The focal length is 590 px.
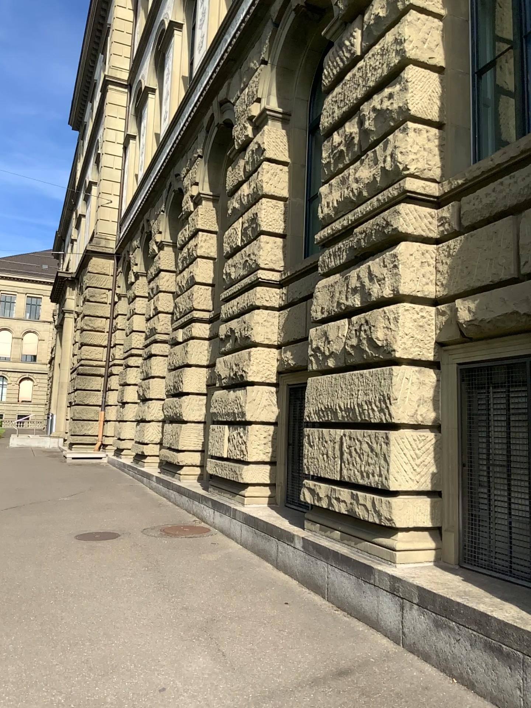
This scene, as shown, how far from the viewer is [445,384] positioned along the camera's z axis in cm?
468

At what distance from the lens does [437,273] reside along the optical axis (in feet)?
15.4

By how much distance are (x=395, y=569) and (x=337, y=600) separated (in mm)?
724

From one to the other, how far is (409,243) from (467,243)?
0.47m

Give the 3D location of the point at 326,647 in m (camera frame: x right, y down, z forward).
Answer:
(0.42, 2.02, 3.95)

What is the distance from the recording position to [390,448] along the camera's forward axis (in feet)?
15.1

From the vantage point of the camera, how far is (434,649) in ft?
12.0

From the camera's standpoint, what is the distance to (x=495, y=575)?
166 inches

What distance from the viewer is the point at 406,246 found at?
4.78 metres

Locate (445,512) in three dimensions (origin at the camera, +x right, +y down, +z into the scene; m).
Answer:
(1.40, 1.28, 4.54)

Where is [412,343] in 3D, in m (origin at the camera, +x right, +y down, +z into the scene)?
(1.15, -0.03, 4.61)

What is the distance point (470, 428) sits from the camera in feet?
14.9

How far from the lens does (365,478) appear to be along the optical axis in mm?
4855

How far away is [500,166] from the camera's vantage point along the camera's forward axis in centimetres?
431
